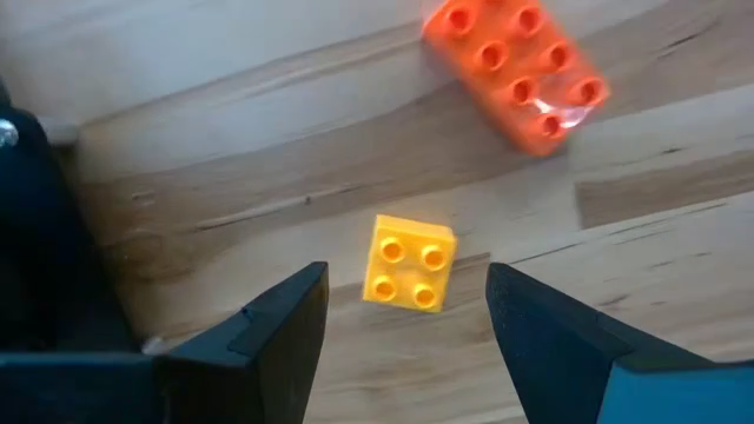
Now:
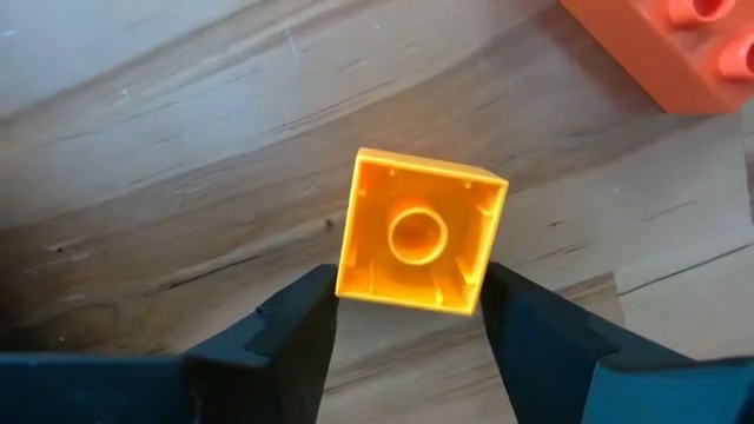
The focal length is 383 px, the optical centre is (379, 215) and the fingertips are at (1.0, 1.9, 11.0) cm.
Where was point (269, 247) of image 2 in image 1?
[268, 210]
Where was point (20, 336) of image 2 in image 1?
[99, 252]
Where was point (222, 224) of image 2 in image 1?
[241, 192]
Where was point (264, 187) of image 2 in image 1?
[270, 172]
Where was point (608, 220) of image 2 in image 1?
[488, 217]
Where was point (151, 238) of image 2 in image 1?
[194, 196]
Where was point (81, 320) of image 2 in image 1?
[141, 246]
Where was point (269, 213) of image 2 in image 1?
[271, 189]
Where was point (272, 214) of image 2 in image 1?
[273, 190]
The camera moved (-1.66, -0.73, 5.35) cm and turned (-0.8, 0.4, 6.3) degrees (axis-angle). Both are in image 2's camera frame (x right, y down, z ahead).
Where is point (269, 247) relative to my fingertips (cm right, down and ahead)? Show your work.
In image 1: (268, 210)
Lens distortion: small
With the camera's turn undone = (268, 210) rotated by (0.8, -0.4, -6.3) degrees = (265, 217)
Disparity in y = 217 - 247 = -30 px
Pixels from centre = 217 - 215 = 2 px
Depth = (focal length × move down - pixels from centre × move ahead) / disparity = (383 × (-0.73) - 2 × 5.35) / (-30) = (-279.59 - 10.7) / (-30) = -290.29 / (-30) = 9.7 cm
Right of the camera = (x - centre x) × depth / focal length = (269 - 379) × 9.7 / 383 = -2.8 cm
Down from the camera = (y - centre y) × depth / focal length = (247 - 215) × 9.7 / 383 = 0.8 cm
Offset = (right, down, depth) - fingertips = (-2.8, 0.8, 9.7) - (1.0, 1.9, 11.0) = (-3.8, -1.1, -1.3) cm
Between the fingers? maybe
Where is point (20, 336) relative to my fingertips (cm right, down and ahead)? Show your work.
In image 1: (99, 252)
Lens distortion: small
With the camera's turn undone = (99, 252) rotated by (0.8, -0.4, -6.3) degrees = (101, 278)
Disparity in x = 101 - 20 = 81 px
Pixels from centre = 101 - 379 = -278 px
Depth = (focal length × move right - pixels from centre × move ahead) / disparity = (383 × (-1.66) - (-278) × 5.35) / 81 = (-635.78 - (-1487.3)) / 81 = 851.52 / 81 = 10.5 cm
Right of the camera ≈ -10.0 cm
Down from the camera ≈ 3.3 cm
Offset = (right, down, depth) - fingertips = (-10.0, 3.3, 10.5) - (1.0, 1.9, 11.0) = (-11.0, 1.4, -0.5) cm
Between the fingers? no
